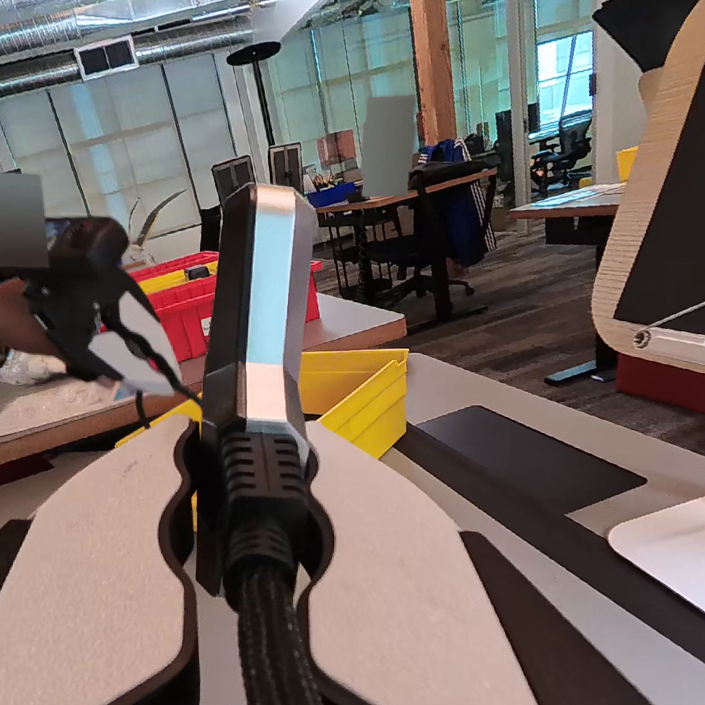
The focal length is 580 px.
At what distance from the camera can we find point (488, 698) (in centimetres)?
6.6

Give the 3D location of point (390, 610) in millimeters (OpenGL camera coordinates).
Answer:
(5, -36, -76)

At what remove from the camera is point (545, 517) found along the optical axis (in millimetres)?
517

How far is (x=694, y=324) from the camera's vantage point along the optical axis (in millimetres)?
409

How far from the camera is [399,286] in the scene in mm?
4490

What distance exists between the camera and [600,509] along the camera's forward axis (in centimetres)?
51.8

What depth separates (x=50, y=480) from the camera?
0.765 meters

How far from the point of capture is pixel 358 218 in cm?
405.8

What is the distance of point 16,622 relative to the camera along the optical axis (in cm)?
6.4

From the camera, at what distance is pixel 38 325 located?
0.456 m

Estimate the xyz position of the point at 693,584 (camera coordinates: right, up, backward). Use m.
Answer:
(0.224, -0.162, -0.414)
